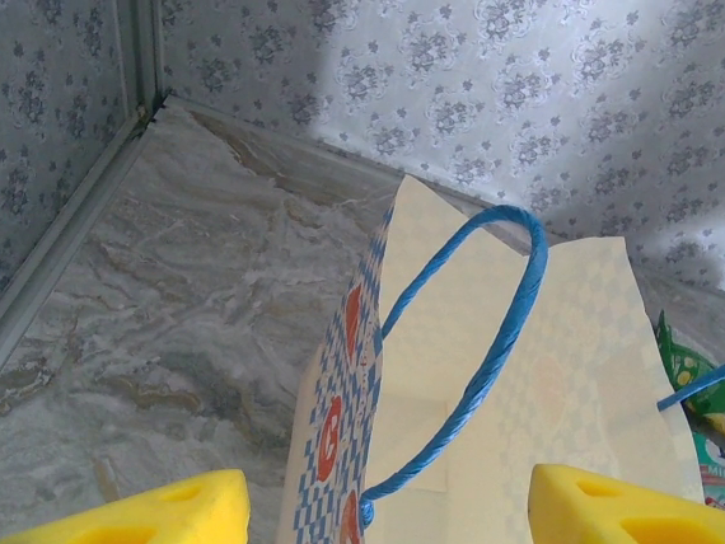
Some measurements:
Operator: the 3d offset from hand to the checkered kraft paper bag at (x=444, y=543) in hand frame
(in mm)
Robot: Right by 55 millimetres, down by 311 millimetres, forward by 241 millimetres.
